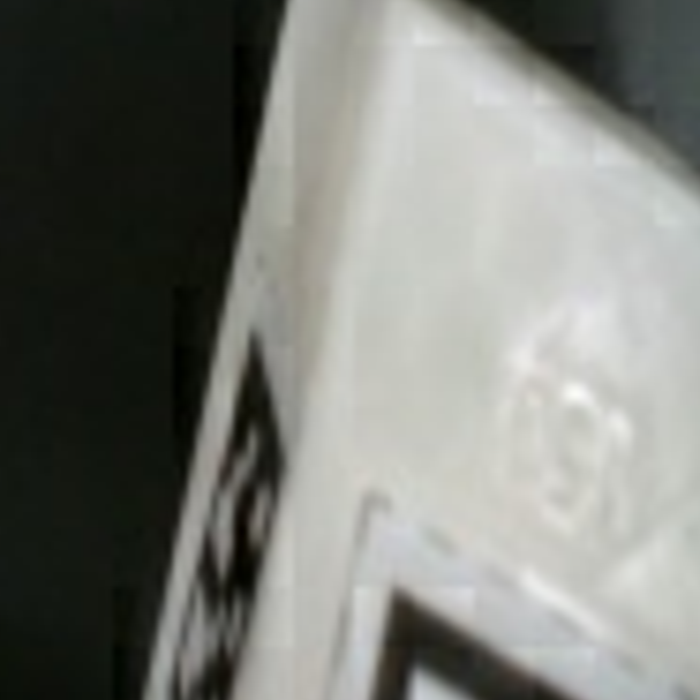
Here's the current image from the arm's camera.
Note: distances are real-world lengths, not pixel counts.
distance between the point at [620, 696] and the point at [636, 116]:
1.8 inches
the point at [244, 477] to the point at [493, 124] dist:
1.0 inches
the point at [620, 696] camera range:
3.3 inches
